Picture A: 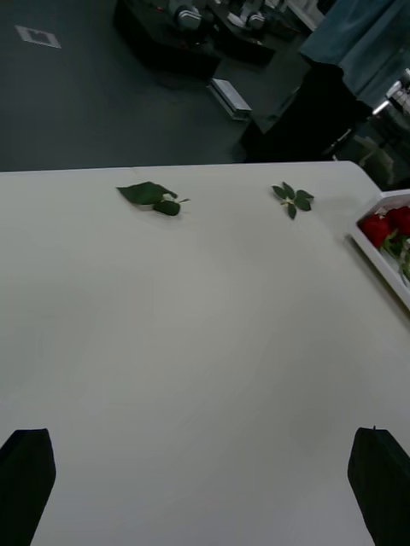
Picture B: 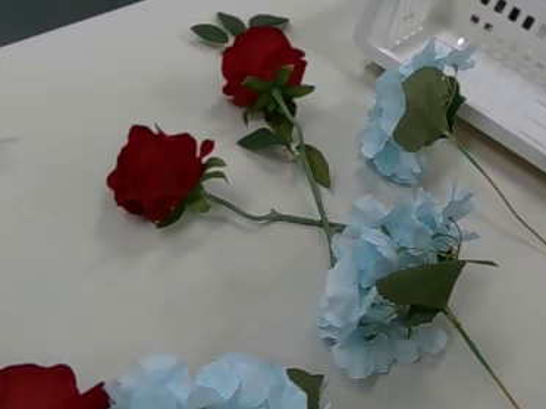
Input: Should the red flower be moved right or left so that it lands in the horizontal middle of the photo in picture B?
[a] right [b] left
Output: a
